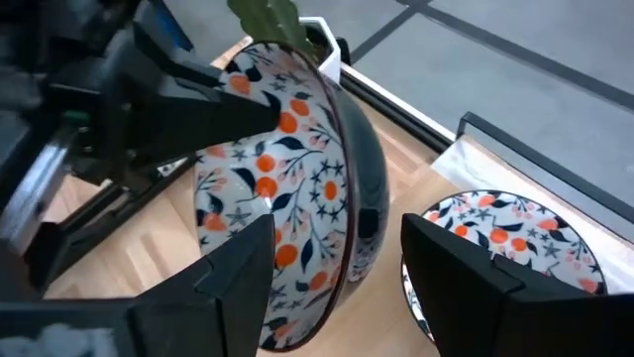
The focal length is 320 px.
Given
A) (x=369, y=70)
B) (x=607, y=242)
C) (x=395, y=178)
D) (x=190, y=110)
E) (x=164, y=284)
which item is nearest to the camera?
(x=164, y=284)

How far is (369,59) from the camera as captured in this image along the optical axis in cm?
160.1

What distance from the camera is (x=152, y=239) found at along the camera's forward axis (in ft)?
1.65

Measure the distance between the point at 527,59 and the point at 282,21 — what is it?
1.45 m

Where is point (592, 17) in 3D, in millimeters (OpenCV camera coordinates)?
(1220, -709, 1411)

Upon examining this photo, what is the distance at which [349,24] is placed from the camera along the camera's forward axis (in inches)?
68.55

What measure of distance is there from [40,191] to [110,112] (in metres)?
0.04

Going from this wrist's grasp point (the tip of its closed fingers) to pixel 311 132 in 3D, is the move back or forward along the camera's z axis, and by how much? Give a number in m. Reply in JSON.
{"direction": "forward", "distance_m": 0.046}

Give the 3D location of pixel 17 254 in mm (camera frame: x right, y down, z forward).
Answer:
(-91, 23, 98)

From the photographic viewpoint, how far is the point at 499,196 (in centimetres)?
21.4

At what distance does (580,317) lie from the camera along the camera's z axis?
0.05 metres

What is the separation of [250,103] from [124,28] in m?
0.06

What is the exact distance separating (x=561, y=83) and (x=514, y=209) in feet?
4.78

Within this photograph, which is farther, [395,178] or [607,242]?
[395,178]

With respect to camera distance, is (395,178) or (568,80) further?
(568,80)

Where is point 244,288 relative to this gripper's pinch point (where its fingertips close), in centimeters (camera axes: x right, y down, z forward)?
(-2.6, 0.6, -3.8)

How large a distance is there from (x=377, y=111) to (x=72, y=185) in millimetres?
559

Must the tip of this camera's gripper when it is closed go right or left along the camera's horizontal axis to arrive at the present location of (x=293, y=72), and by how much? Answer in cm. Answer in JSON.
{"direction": "left", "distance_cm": 2.0}

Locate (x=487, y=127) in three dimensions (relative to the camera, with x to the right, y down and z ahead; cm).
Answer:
(15.2, -4.5, 28.3)

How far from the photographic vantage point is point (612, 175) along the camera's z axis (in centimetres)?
110.9

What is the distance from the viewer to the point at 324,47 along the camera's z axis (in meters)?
0.43

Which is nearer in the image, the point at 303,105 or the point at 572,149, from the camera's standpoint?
the point at 303,105

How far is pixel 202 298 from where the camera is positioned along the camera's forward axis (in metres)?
0.06

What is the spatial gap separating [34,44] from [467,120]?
0.30 m

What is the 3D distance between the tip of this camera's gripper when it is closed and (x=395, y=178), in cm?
37.4

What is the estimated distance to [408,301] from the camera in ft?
0.68

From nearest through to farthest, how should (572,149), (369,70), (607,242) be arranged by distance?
1. (607,242)
2. (572,149)
3. (369,70)
